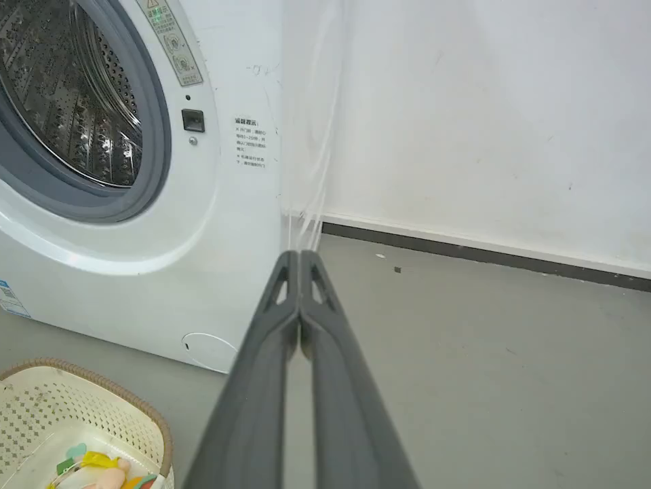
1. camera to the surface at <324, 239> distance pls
Around 0.988 meters.
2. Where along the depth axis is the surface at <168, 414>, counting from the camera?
Around 0.549 meters.
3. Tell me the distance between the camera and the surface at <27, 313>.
Around 0.615 meters.
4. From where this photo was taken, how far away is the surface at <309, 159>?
Around 0.497 meters.
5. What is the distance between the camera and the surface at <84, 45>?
Around 0.568 meters.
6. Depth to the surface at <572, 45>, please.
Around 0.660 meters.
